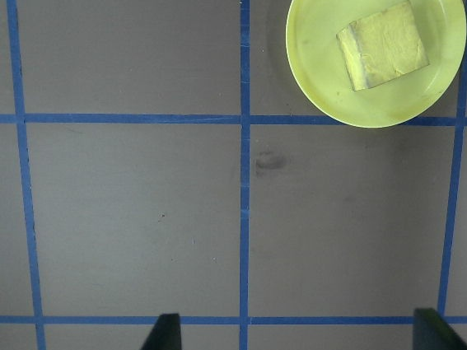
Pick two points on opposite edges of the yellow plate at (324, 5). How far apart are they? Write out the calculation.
Actual size: about 18.0 cm
Opposite edges: (287, 53), (462, 53)
Size in the image = 462 - 287 = 175 px
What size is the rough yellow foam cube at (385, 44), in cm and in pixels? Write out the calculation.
Actual size: about 7.3 cm
Opposite edges: (345, 61), (417, 32)
Size in the image = sqrt((417 - 345)^2 + (61 - 32)^2) = 78 px
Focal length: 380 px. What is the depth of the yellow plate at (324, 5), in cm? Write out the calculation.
Distance = focal length * actual size / size in the image = 380 * 18.0 / 175 = 39.1 cm
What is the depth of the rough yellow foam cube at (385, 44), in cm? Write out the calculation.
Distance = focal length * actual size / size in the image = 380 * 7.3 / 78 = 35.6 cm
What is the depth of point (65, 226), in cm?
43.1
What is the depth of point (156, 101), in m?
0.41
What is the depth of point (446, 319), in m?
0.46
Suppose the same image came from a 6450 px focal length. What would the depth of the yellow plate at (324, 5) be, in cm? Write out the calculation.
Distance = focal length * actual size / size in the image = 6450 * 18.0 / 175 = 663.4 cm
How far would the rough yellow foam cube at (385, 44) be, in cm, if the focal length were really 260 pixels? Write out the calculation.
Distance = focal length * actual size / size in the image = 260 * 7.3 / 78 = 24.3 cm
